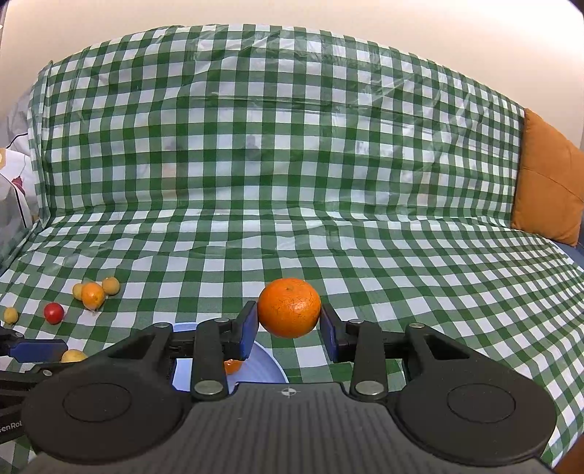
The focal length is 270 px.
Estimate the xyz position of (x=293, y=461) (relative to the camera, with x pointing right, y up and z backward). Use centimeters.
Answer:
(0.1, -3.6, -3.5)

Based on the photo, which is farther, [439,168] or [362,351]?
[439,168]

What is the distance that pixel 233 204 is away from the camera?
0.59 m

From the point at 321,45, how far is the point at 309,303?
1.976 ft

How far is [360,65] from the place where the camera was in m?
0.52

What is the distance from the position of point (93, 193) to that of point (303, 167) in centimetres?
49.5

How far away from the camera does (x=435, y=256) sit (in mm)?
513

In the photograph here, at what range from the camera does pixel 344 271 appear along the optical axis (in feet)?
1.44

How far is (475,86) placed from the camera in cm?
56.5

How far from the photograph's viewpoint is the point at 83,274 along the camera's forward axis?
0.36m

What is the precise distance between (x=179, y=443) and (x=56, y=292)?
45.3cm

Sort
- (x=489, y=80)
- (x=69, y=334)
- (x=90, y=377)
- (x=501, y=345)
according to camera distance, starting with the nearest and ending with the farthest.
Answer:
(x=90, y=377)
(x=69, y=334)
(x=501, y=345)
(x=489, y=80)

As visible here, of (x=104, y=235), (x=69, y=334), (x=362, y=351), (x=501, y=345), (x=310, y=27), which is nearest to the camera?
(x=362, y=351)

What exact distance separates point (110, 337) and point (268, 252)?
289 mm

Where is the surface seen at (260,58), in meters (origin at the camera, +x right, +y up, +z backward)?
(-0.061, 0.401, -0.485)

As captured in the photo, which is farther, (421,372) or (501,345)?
(501,345)

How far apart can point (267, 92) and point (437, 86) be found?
0.45m

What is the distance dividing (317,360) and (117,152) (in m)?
0.57

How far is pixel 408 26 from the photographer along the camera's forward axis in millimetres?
513

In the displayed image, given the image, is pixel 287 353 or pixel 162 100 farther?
pixel 162 100

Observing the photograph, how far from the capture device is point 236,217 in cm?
54.5

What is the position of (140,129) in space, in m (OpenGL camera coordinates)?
(-0.316, 0.244, -0.480)

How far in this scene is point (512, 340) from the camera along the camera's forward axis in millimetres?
318
